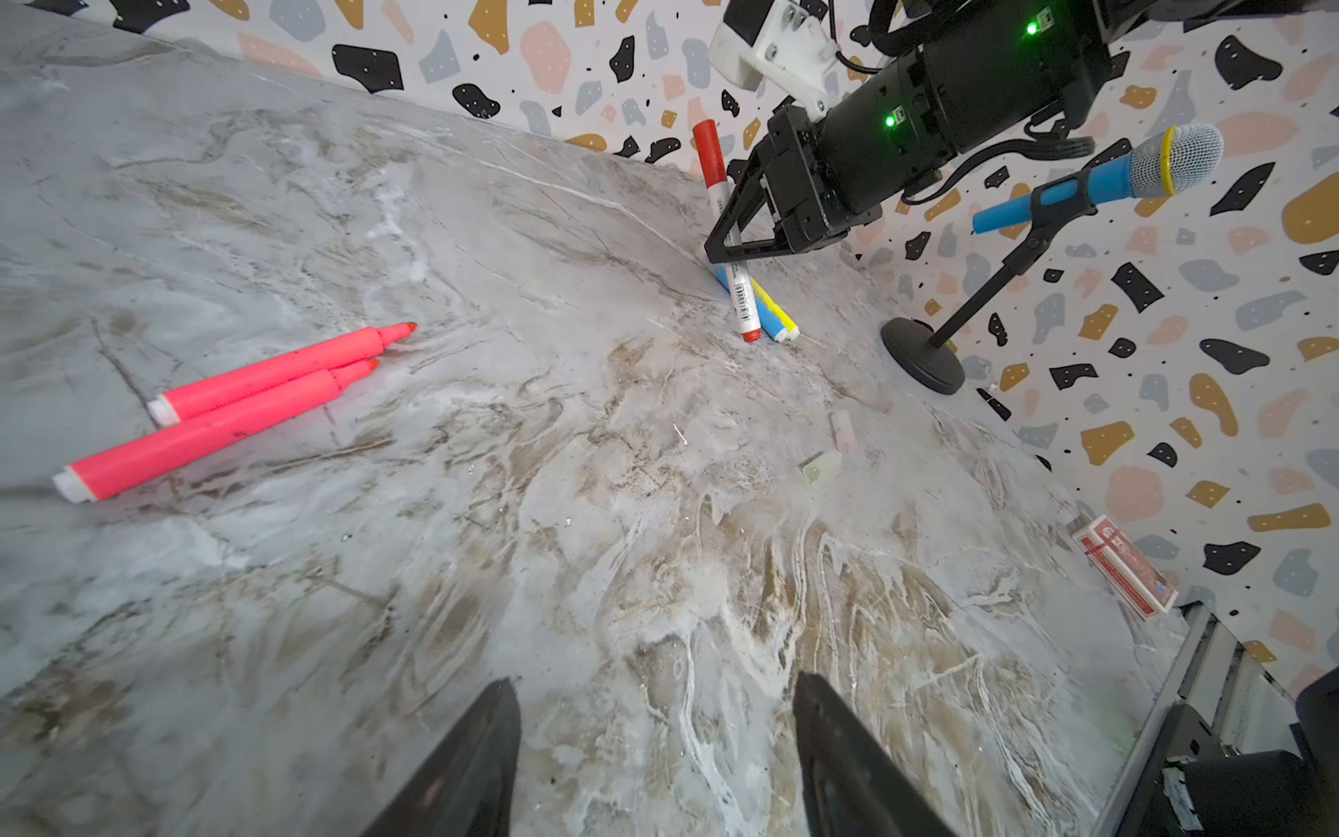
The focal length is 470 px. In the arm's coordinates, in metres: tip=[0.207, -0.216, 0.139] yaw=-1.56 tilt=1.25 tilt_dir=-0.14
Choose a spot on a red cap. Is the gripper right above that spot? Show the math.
Red cap: at (704, 132)
Going straight down, the gripper lands at: (523, 797)
Gap right in the picture: about 0.026 m
Gap up in the picture: about 0.329 m
Picture right, in the arm's axes = (cos(yaw), sin(yaw)) = (cos(-1.56), sin(-1.56)) = (0.011, -1.000)
Picture up, in the arm's axes = (-sin(yaw), cos(yaw)) = (1.000, 0.011)
Move = gap right * picture right + gap up * picture up = 0.026 * (0.011, -1.000) + 0.329 * (1.000, 0.011) = (0.329, -0.022) m
New position = tip + move = (0.207, -0.216) + (0.329, -0.022) = (0.536, -0.238) m
Length of the move = sqrt(0.329^2 + (-0.022)^2) = 0.330 m
Lined up (within 0.02 m)? 0.330 >= 0.02, so no
